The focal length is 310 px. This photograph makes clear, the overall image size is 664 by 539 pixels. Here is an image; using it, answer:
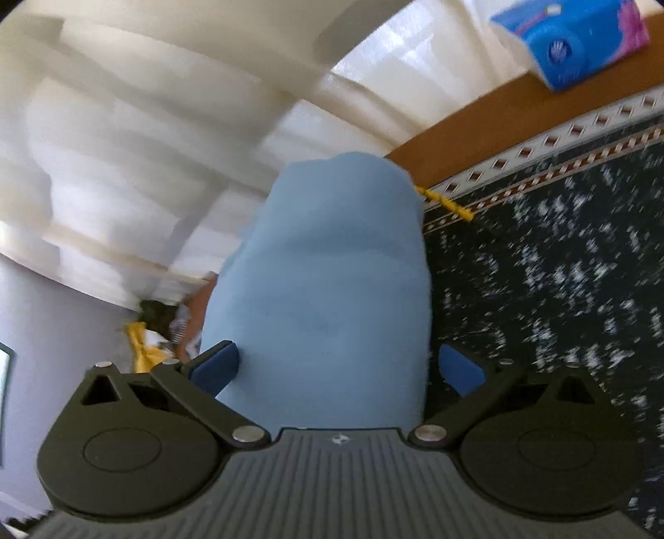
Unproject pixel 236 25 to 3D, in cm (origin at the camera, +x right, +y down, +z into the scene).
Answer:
(-9.6, -24.0, 20.6)

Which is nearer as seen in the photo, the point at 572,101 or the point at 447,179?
the point at 572,101

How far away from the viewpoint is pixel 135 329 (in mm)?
747

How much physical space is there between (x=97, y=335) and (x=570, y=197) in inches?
52.66

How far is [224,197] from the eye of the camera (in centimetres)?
42.5

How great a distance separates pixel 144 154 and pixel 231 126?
0.516 feet

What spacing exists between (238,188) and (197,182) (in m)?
0.066

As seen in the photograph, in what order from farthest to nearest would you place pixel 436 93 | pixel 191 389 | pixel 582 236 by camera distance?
pixel 436 93
pixel 582 236
pixel 191 389

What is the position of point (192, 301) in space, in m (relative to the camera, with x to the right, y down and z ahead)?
(-0.397, 0.057, 0.775)

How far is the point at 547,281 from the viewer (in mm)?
139

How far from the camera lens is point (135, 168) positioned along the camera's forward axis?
37.7cm

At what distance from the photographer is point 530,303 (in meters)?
0.143

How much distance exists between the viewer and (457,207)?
0.651 ft

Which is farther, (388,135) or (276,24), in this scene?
(388,135)

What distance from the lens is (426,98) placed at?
0.263m

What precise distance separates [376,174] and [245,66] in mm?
211

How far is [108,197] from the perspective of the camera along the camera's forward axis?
0.438m

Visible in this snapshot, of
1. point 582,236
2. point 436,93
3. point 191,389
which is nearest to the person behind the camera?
point 191,389

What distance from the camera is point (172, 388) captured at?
72mm

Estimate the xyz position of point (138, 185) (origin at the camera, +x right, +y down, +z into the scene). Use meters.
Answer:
(-0.325, -0.153, 0.412)

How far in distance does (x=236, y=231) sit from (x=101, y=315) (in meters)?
0.890

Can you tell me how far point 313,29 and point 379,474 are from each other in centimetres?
31.2
